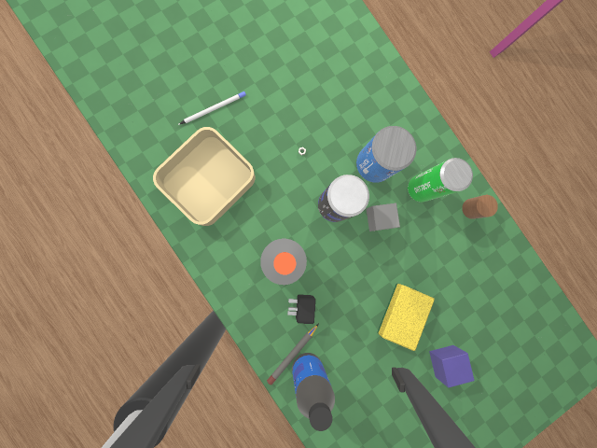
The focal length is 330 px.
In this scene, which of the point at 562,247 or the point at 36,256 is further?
the point at 562,247

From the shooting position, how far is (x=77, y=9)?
2.031 feet

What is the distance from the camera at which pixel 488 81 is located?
1.592 m

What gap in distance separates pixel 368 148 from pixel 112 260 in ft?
4.219

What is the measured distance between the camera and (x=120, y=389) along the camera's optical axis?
1379 millimetres

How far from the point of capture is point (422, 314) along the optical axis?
0.596 metres

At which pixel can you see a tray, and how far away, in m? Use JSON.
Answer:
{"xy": [204, 176], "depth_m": 0.613}

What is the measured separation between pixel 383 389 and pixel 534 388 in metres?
0.297

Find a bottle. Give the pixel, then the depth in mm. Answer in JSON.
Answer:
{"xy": [284, 261], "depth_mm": 439}

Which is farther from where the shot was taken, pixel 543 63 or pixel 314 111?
pixel 543 63

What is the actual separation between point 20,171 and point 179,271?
2.610 feet

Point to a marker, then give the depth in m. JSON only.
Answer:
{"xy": [291, 356], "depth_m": 0.594}

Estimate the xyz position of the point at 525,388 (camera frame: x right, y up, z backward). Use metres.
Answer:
(0.436, -0.316, -0.633)

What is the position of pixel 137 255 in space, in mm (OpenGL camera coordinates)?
(-693, -135, -1419)

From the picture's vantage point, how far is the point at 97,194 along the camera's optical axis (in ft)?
4.672

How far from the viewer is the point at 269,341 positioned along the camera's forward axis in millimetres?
604

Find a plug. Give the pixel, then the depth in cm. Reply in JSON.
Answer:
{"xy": [303, 309], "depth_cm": 56.9}

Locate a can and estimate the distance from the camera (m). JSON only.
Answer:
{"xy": [343, 199], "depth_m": 0.508}

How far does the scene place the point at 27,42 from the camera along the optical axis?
1.445m

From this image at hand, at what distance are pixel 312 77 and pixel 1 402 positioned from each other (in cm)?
174.6

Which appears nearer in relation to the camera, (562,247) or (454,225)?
(454,225)

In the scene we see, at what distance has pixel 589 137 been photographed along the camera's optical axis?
1.611m

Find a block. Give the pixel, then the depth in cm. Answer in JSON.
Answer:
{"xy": [382, 217], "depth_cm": 59.0}
